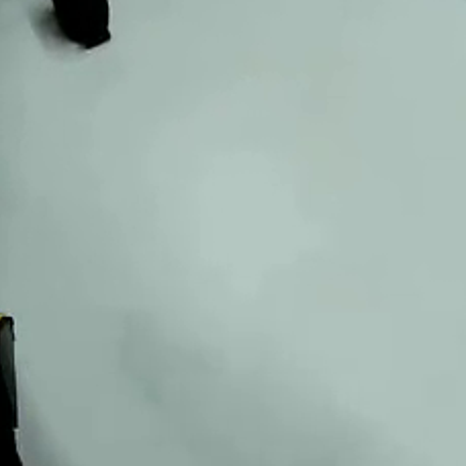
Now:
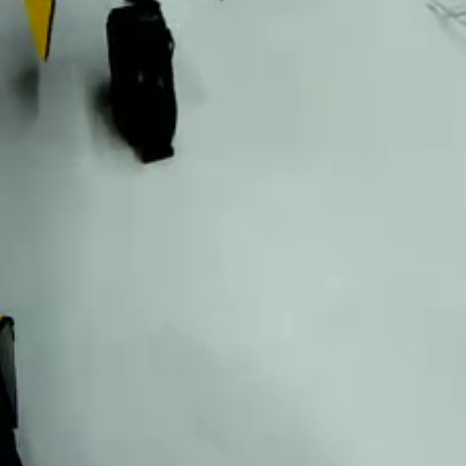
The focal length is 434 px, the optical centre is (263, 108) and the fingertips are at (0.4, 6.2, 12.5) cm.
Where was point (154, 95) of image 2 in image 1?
out of view
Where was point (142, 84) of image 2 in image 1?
out of view
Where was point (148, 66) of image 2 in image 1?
out of view
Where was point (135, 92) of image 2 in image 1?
out of view
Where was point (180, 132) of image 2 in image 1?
[113, 24]
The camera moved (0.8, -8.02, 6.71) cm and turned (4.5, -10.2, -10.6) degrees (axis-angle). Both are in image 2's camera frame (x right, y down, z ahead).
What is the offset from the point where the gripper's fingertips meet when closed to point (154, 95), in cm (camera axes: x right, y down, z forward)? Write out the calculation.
Match in image 1: out of view, so can't triangulate
Depth ≈ 29.7 cm
Right of the camera ≈ -7.7 cm
Down from the camera ≈ -1.0 cm
From the fingertips = (right, down, depth) - fingertips = (-7.7, -1.0, 29.7) - (0.4, 6.2, 12.5) = (-8.1, -7.2, 17.2) cm
If I closed now, would that point be between the fingertips? no
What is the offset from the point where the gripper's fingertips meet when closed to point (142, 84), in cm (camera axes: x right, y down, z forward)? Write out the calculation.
Match in image 1: out of view, so can't triangulate
Depth ≈ 29.5 cm
Right of the camera ≈ -8.5 cm
Down from the camera ≈ -1.7 cm
From the fingertips = (right, down, depth) - fingertips = (-8.5, -1.7, 29.5) - (0.4, 6.2, 12.5) = (-8.9, -7.9, 17.0) cm
If I closed now, would that point be between the fingertips? no
